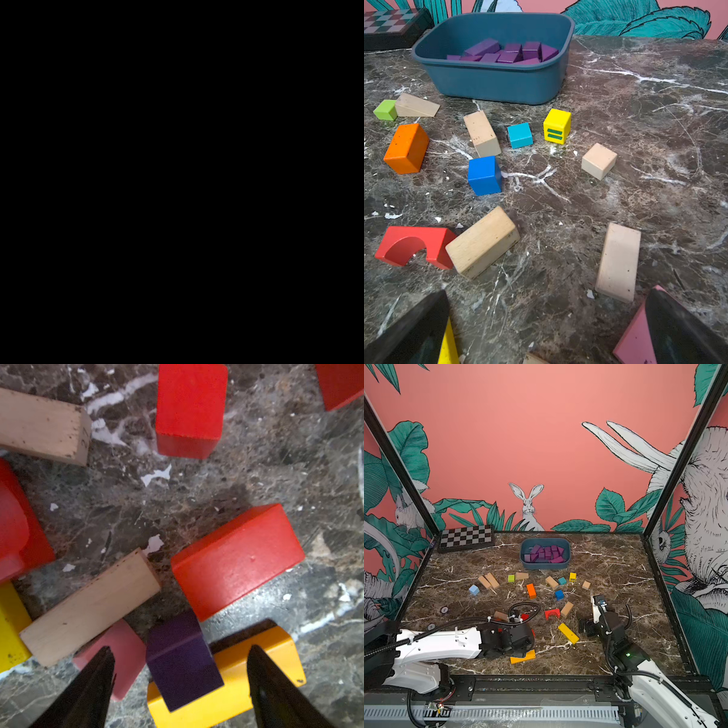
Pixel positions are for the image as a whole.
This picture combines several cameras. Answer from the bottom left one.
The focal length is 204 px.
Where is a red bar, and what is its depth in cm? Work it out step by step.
Location: (235, 559)
Edge pixels: (183, 591), (291, 526)
Size in pixels = sqrt((291 - 183)^2 + (591 - 526)^2) = 126 px
Real size ≈ 5.9 cm
Distance from the camera = focal length * real size / size in pixels = 204 * 5.9 / 126 = 9.6 cm
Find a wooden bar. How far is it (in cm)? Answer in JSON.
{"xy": [91, 606], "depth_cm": 10.8}
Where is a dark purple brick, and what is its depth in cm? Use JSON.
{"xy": [180, 663], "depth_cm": 9.7}
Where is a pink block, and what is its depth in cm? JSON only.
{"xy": [124, 653], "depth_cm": 11.5}
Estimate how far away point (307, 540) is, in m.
0.129
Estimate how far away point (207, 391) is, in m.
0.088
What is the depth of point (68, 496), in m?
0.117
